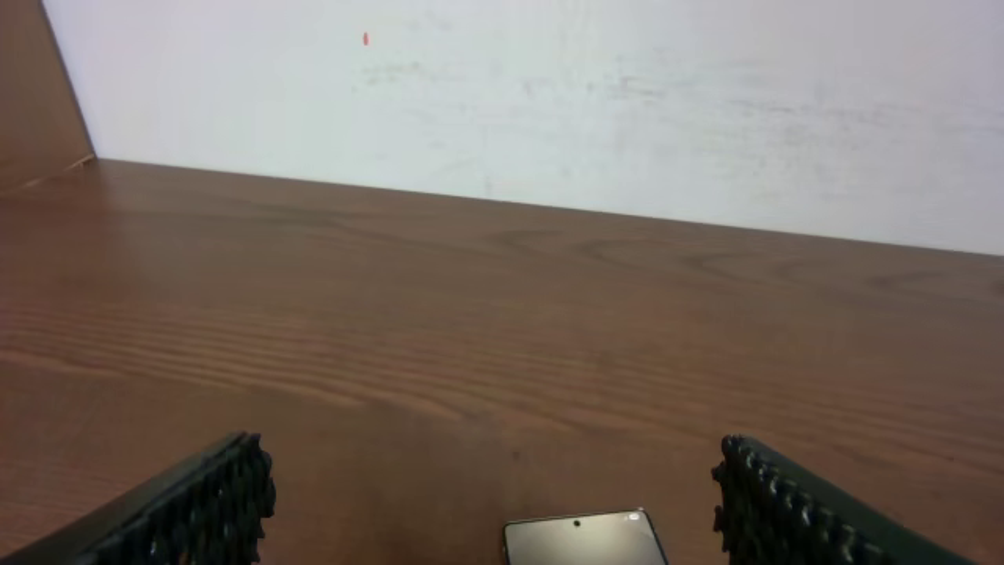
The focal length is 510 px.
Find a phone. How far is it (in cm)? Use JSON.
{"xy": [612, 539], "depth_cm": 24.8}
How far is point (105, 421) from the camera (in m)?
0.293
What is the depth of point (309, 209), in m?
0.553
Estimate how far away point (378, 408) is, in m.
0.321
